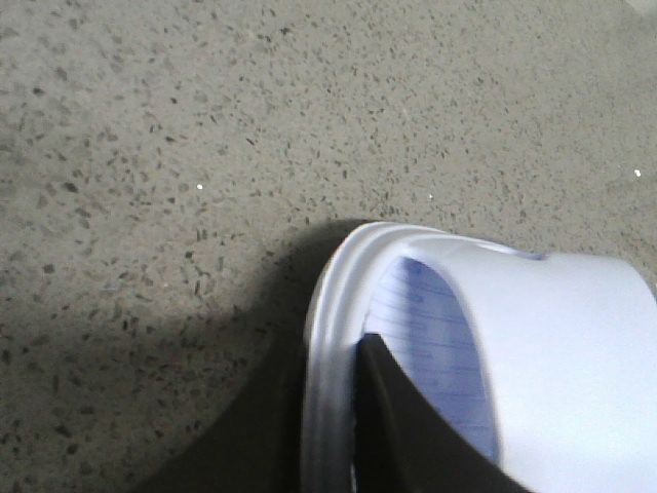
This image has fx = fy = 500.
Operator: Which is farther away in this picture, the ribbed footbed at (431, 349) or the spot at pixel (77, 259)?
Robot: I'd go with the ribbed footbed at (431, 349).
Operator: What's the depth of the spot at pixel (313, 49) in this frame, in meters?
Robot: Somewhere near 0.178 meters.
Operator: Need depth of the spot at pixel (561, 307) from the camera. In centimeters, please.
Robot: Around 14.3 centimeters.
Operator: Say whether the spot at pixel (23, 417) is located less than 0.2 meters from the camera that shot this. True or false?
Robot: True.
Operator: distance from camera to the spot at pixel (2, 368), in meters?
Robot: Roughly 0.102 meters from the viewpoint.
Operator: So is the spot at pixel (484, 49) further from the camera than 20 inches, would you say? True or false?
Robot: False.
